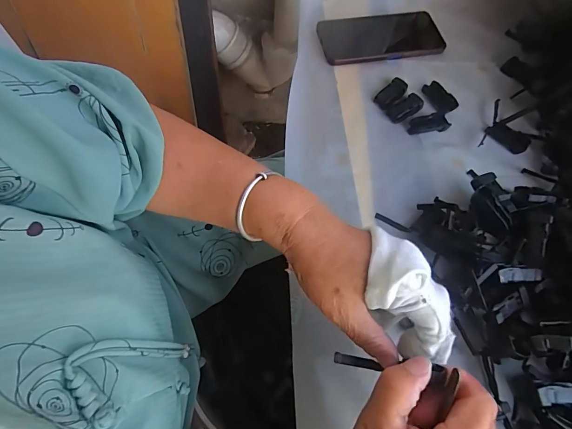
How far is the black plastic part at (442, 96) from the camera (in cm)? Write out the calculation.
Opposite edges: (425, 84), (450, 111)
Physical size across the view ≈ 4.6 cm
Size in pixels = sqrt((450 - 425)^2 + (111 - 84)^2) = 37 px
Focal length ≈ 350 px
Distance from the camera = focal length * physical size / size in pixels = 350 * 4.6 / 37 = 43.5 cm
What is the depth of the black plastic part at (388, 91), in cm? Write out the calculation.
Opposite edges: (378, 106), (405, 82)
Physical size across the view ≈ 4.5 cm
Size in pixels = sqrt((405 - 378)^2 + (106 - 82)^2) = 36 px
Distance from the camera = focal length * physical size / size in pixels = 350 * 4.5 / 36 = 43.8 cm
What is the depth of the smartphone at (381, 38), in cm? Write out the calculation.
Opposite edges: (320, 44), (439, 31)
Physical size across the view ≈ 16.5 cm
Size in pixels = sqrt((439 - 320)^2 + (44 - 31)^2) = 120 px
Distance from the camera = focal length * physical size / size in pixels = 350 * 16.5 / 120 = 48.1 cm
